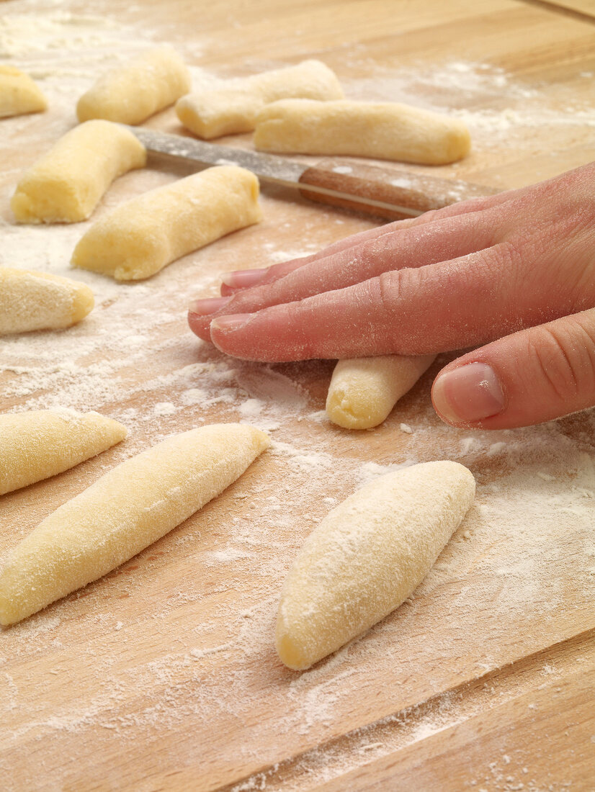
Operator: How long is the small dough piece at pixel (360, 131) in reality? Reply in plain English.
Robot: In real life, the small dough piece at pixel (360, 131) is about 8.1cm long.
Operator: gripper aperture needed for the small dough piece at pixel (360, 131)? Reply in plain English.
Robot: Side to side, the width of the small dough piece at pixel (360, 131) is about 2.0cm.
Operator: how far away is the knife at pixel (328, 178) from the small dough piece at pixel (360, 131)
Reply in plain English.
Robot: The distance separating the small dough piece at pixel (360, 131) and the knife at pixel (328, 178) is roughly 3.8cm.
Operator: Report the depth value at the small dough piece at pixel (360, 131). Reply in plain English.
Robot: The camera is separated from the small dough piece at pixel (360, 131) by 45.4cm.
